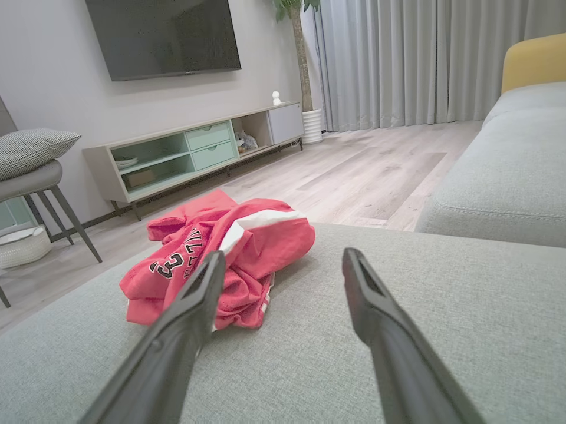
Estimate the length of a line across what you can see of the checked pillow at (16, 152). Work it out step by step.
Actual size ≈ 18.0 cm
Opposite edges: (8, 134), (25, 174)
Apparent size = √((25 - 8)² + (174 - 134)²) = 43 px
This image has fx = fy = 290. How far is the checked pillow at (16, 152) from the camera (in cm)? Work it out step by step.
Distance from the camera = focal length × actual size / apparent size = 290 × 18.0 / 43 = 121.4 cm
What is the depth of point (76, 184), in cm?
191.1
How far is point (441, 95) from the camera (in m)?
3.031
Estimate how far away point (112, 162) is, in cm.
172.7
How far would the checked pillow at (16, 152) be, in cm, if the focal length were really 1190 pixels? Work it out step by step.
Distance from the camera = focal length × actual size / apparent size = 1190 × 18.0 / 43 = 498.1 cm
